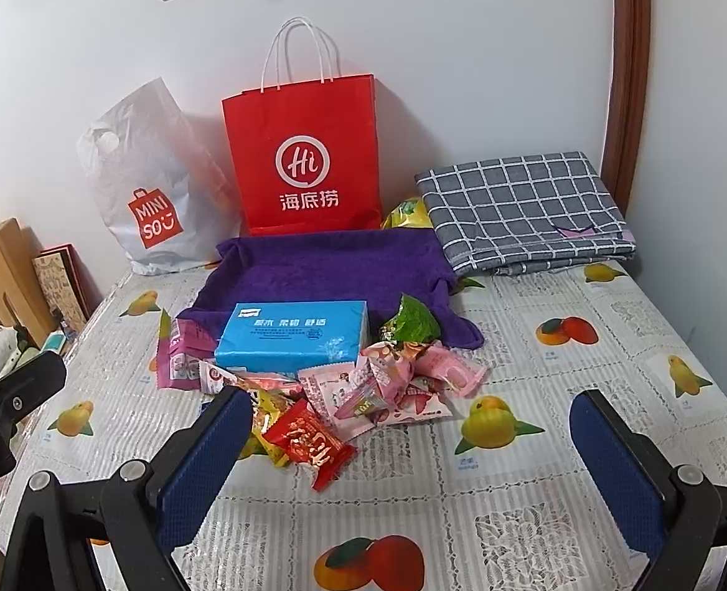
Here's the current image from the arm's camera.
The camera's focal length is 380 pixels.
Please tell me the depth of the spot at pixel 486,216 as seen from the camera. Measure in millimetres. It's roughly 580 mm from the lens.
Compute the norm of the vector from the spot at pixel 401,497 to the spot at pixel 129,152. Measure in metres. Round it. That's roughly 0.58 m.
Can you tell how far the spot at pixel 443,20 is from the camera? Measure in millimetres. 504 mm from the camera.
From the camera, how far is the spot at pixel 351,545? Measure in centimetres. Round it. The spot at pixel 351,545 sits about 26 cm away.
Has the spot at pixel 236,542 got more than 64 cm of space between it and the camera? no
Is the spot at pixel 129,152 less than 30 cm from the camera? no
